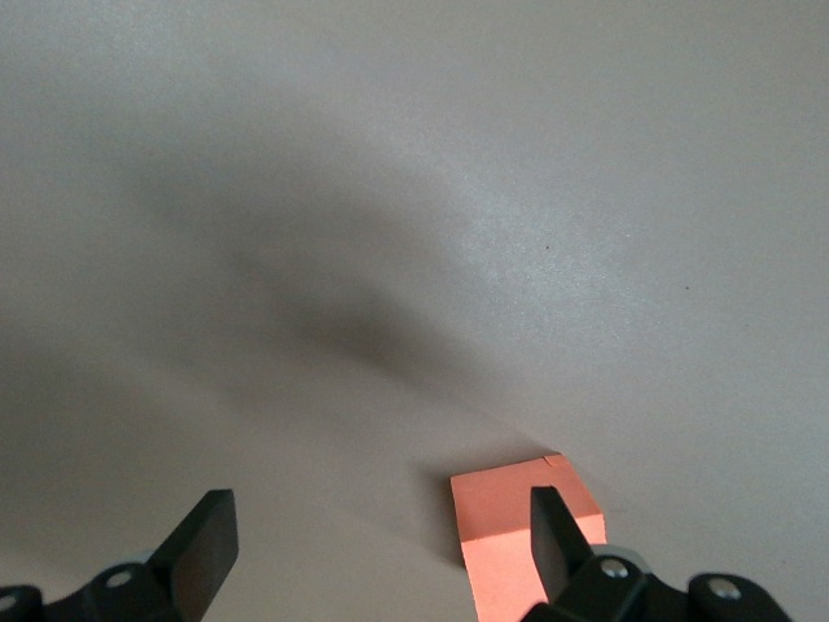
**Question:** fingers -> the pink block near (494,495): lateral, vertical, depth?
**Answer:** The three-part move needed to put the fingertips on the pink block near (494,495) is 4.9 centimetres right, 3.8 centimetres down and 7.4 centimetres forward.

